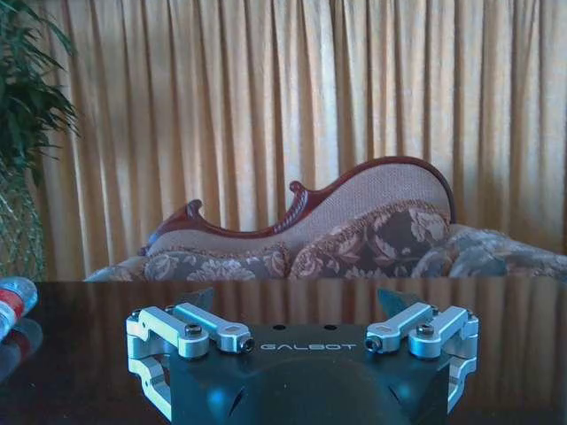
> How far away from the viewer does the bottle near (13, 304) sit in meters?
around 0.49 m
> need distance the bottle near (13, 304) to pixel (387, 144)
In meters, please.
around 2.23 m
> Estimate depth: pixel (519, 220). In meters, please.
around 2.29 m
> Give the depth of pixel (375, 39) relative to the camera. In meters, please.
around 2.26 m
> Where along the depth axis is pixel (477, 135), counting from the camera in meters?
around 2.26 m
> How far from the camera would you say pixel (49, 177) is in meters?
around 2.52 m
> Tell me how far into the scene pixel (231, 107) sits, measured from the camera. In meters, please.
around 2.37 m
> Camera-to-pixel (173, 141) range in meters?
around 2.44 m
